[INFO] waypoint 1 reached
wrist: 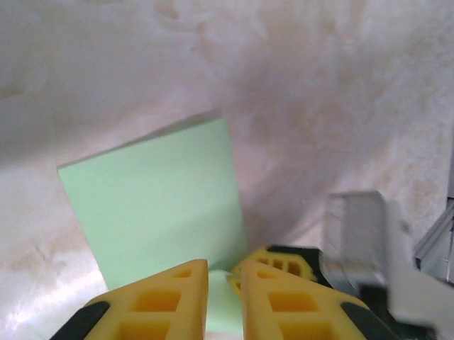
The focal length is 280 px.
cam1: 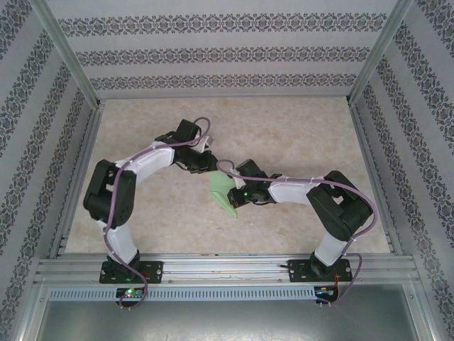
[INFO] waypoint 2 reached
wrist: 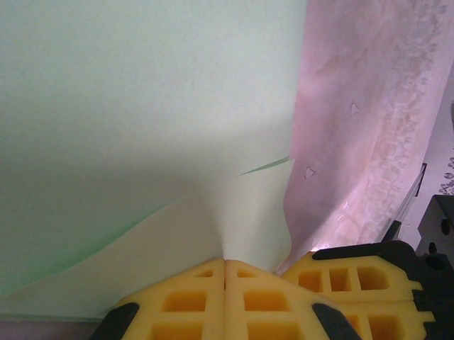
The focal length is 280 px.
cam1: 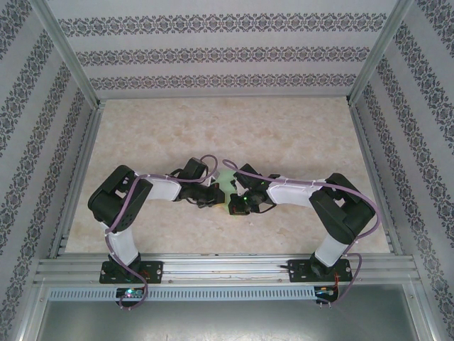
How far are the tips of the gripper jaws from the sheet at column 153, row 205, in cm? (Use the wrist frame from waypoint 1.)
8.1cm
